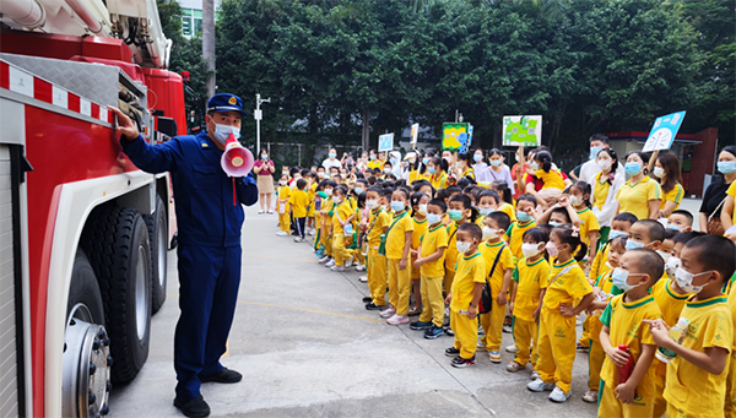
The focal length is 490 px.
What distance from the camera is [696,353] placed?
7.59 feet

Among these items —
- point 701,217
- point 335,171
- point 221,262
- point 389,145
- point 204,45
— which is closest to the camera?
point 221,262

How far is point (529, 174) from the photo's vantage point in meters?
6.95

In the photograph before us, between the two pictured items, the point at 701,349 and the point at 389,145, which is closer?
the point at 701,349

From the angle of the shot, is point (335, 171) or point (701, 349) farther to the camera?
point (335, 171)

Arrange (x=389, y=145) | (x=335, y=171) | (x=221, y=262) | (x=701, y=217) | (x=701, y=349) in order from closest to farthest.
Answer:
(x=701, y=349), (x=221, y=262), (x=701, y=217), (x=335, y=171), (x=389, y=145)

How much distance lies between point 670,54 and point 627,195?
26.3 m

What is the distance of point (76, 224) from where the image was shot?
2111 millimetres

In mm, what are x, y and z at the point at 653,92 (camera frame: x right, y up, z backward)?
(15284, 6245, -26266)

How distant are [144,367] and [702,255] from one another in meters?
3.87

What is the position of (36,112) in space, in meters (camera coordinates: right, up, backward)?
(-1.19, 0.35, -1.76)

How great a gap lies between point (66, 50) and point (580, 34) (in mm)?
28149

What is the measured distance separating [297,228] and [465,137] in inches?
159

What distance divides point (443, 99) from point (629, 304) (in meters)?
24.6

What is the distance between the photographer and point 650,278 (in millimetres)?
2727

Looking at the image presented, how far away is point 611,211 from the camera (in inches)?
223

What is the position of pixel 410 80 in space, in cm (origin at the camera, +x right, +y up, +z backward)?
(229, 698, -2655)

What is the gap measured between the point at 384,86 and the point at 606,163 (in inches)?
805

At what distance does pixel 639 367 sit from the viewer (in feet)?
8.68

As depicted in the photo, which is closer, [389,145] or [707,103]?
[389,145]

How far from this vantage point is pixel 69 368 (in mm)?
2217

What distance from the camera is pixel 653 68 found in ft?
84.7

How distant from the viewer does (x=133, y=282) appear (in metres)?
3.26
